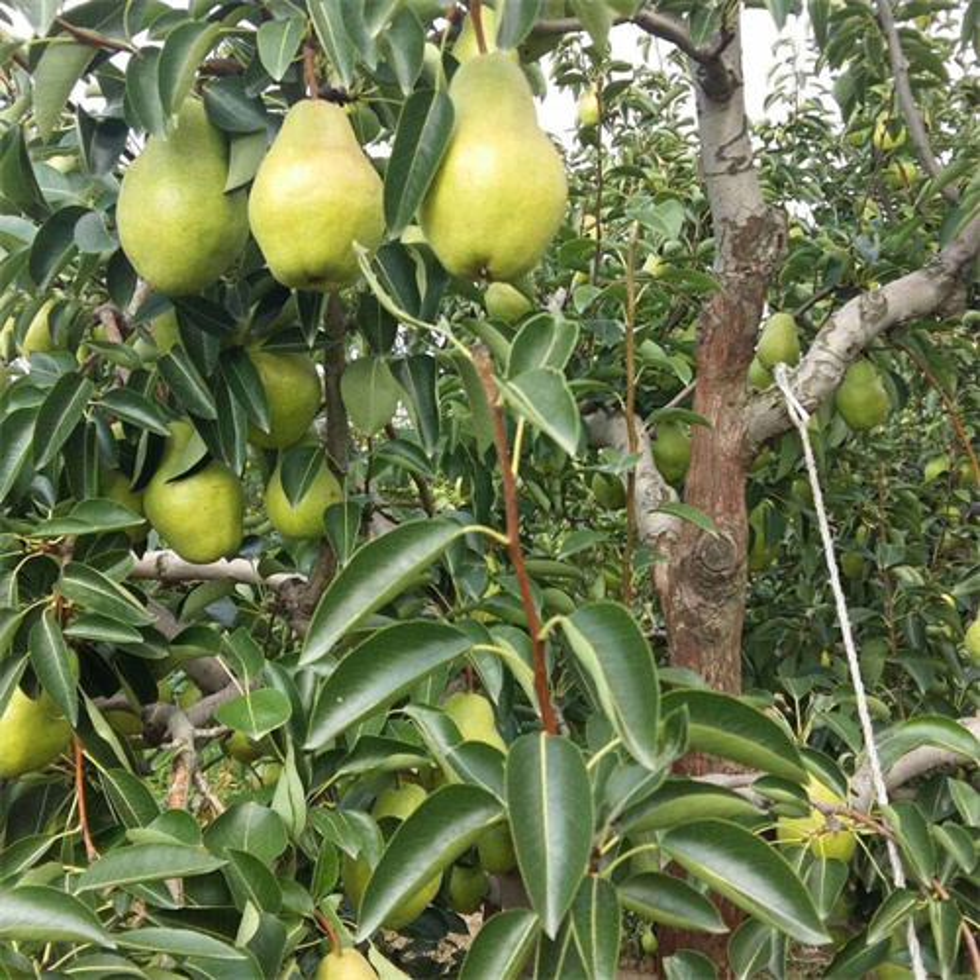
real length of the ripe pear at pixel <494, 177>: 10 cm
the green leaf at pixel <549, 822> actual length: 8 cm
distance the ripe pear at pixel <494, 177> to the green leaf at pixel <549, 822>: 30 cm
